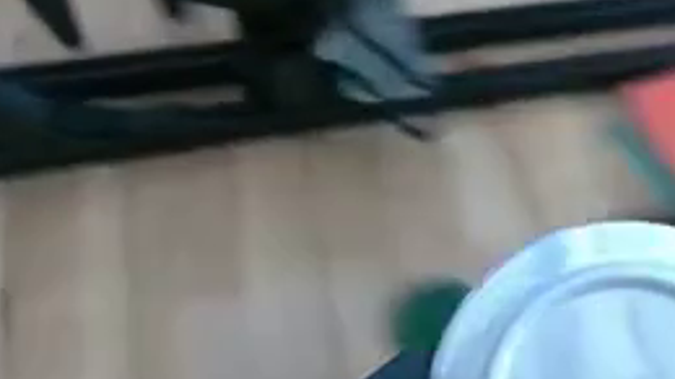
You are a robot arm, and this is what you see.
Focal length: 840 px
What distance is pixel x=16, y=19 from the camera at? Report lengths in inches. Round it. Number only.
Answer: 26
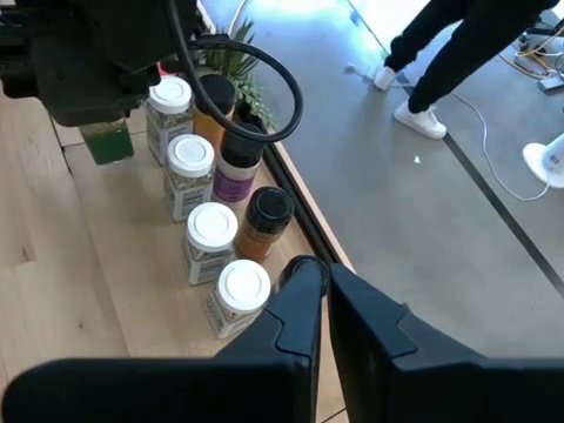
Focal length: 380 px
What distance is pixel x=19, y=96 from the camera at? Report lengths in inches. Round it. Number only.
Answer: 12
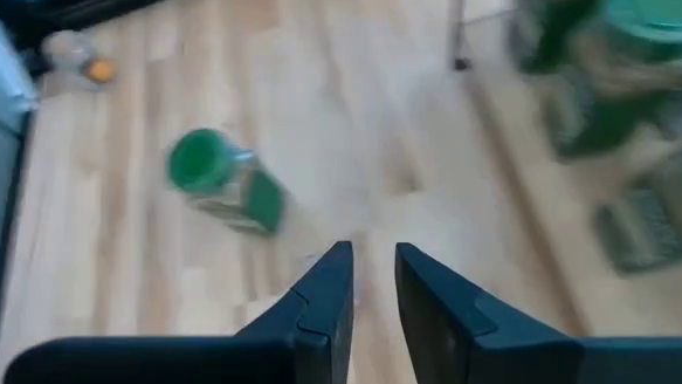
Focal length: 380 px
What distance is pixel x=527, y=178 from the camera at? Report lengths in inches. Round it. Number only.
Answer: 10
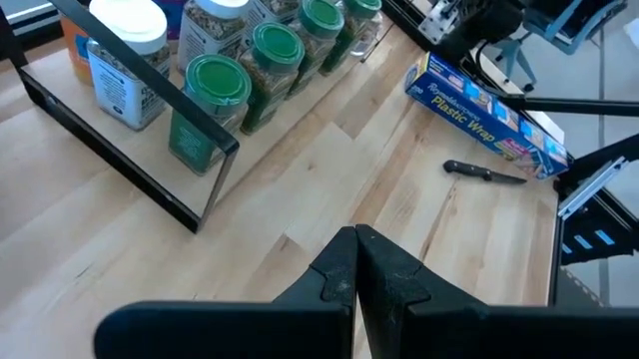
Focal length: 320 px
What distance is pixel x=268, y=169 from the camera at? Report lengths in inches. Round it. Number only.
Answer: 15
